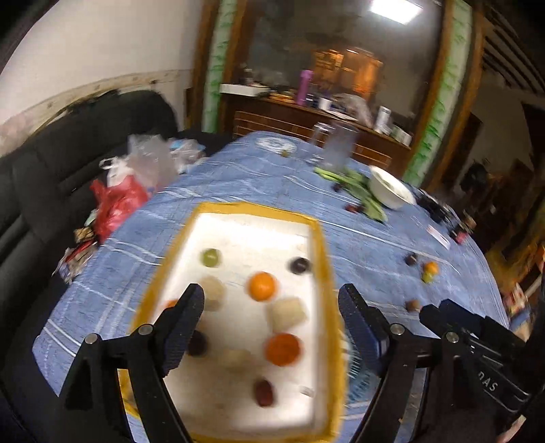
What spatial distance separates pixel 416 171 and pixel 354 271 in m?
1.328

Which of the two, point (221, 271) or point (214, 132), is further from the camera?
point (214, 132)

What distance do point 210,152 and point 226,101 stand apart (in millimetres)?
430

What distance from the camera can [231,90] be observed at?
1.035 meters

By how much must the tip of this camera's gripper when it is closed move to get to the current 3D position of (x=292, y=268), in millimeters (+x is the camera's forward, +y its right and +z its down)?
(150, 28, 18)

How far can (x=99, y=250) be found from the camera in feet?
0.726

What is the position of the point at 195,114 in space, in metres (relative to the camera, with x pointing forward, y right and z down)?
(1.307, -0.565, -0.847)

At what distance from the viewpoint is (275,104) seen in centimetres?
106.4

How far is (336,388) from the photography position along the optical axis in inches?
5.37

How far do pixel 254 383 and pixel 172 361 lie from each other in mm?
142

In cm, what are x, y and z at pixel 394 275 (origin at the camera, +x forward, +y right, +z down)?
(31.4, 21.5, 8.0)

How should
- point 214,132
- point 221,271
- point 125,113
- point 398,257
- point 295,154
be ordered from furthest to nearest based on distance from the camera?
point 214,132 > point 125,113 > point 295,154 > point 398,257 > point 221,271

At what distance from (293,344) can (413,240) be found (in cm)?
38.9

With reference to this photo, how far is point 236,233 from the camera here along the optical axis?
1.042 ft

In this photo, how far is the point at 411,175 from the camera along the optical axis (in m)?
1.205

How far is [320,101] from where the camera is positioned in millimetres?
1066

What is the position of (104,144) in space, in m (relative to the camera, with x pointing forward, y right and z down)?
(0.660, -0.754, -0.382)

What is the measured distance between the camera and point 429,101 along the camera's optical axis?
2.503 ft

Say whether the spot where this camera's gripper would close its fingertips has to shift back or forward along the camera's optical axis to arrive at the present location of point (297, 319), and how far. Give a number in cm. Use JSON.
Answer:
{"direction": "forward", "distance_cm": 7.0}

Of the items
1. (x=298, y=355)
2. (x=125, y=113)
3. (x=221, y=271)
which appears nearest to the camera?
(x=298, y=355)

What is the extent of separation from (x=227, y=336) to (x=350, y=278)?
19.4 centimetres

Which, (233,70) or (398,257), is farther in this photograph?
(233,70)

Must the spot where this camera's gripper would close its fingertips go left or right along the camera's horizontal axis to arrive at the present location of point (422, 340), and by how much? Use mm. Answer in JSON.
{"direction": "right", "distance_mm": 61}

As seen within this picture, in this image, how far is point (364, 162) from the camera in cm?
112.2

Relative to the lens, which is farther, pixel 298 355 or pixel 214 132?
pixel 214 132

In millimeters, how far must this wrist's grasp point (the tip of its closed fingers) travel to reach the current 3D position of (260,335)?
113

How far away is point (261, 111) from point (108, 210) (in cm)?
99.7
